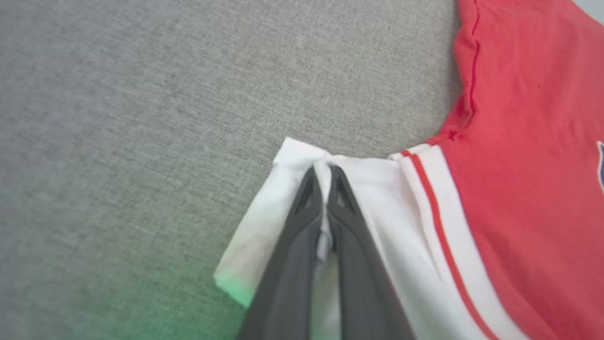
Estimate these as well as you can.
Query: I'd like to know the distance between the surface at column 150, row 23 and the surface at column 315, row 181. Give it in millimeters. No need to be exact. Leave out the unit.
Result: 95
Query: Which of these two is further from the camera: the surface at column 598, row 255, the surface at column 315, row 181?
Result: surface at column 598, row 255
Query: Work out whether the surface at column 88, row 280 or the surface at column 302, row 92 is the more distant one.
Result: surface at column 302, row 92
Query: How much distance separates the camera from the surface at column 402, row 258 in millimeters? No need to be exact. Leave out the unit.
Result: 93
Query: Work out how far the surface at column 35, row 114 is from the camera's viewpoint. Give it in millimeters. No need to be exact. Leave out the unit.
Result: 88
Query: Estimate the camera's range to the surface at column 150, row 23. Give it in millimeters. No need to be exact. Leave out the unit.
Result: 106
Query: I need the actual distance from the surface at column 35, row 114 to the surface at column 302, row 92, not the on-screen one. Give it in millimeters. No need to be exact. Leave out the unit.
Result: 95
